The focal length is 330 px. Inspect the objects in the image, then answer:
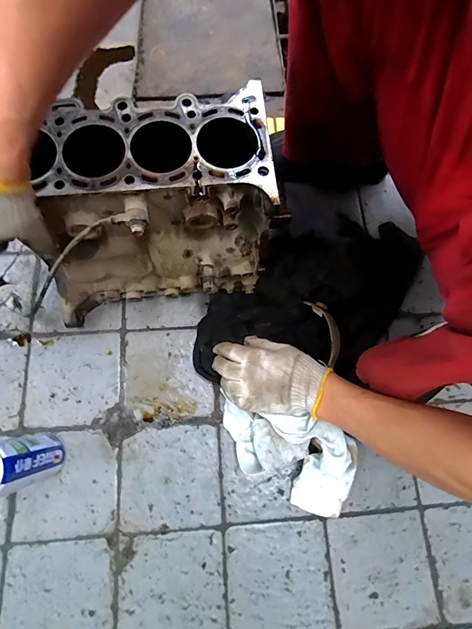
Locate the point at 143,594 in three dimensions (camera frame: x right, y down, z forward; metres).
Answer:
(-0.130, 0.393, 0.463)

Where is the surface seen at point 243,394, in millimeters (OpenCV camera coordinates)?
(11, 117, 482)

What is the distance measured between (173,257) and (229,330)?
144 mm

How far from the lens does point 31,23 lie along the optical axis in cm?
21.9

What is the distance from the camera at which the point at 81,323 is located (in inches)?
22.18

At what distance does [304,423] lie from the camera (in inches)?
19.43

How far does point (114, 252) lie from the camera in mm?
478

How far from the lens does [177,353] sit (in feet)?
1.851

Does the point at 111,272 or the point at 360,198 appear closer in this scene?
the point at 111,272

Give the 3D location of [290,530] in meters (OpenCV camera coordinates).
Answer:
(0.082, 0.326, 0.498)

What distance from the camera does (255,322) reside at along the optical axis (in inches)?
21.05

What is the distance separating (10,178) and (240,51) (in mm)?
756

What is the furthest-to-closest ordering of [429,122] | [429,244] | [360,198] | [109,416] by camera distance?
1. [360,198]
2. [109,416]
3. [429,244]
4. [429,122]

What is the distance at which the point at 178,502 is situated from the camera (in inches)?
19.70

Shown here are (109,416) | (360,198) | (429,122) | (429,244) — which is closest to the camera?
(429,122)

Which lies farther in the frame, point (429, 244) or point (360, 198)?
point (360, 198)

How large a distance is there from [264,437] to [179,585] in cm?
24.0

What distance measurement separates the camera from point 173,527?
492 mm

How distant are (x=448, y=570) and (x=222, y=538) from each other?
345 millimetres

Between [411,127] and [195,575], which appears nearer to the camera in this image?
[411,127]

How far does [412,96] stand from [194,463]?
21.92 inches

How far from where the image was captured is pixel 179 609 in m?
0.463

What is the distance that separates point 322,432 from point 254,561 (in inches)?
8.57
